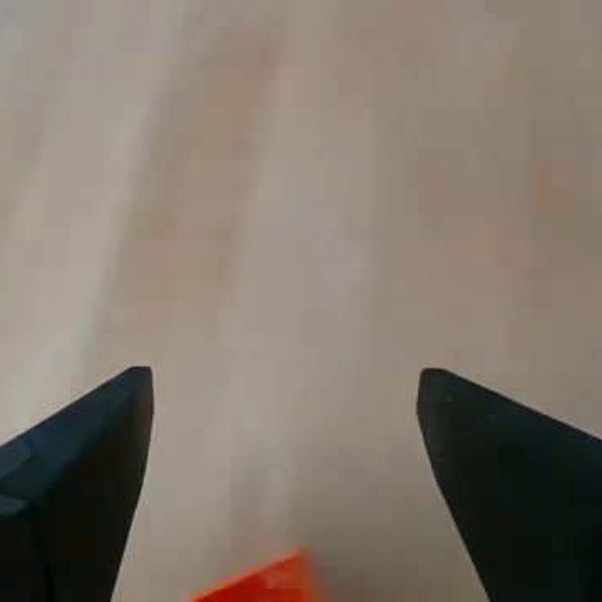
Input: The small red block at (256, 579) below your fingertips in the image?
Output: yes
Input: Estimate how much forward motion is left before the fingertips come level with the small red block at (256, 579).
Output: 2.0 cm
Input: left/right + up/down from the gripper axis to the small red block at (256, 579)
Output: left by 0.4 cm and down by 6.8 cm
